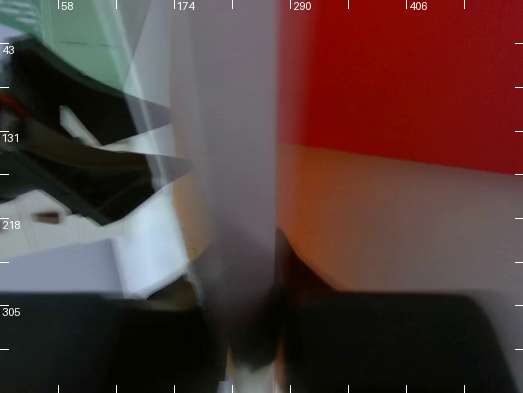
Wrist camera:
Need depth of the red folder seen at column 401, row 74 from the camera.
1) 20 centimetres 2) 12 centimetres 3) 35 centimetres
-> 2)
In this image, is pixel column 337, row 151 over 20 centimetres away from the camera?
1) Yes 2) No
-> 2)
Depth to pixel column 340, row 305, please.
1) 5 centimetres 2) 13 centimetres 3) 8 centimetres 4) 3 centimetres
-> 4)
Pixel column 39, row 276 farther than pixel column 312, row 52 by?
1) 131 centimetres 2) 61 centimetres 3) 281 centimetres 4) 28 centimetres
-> 2)
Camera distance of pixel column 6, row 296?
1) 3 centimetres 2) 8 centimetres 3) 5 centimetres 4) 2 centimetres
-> 1)
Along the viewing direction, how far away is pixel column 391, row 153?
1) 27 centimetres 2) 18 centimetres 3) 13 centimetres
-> 3)
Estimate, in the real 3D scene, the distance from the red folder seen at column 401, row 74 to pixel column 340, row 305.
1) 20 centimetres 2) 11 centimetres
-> 2)
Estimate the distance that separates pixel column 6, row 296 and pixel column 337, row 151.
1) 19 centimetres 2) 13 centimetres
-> 2)
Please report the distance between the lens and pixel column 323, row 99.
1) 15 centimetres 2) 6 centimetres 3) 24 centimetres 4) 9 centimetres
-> 1)
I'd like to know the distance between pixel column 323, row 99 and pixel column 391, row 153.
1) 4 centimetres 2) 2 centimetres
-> 1)
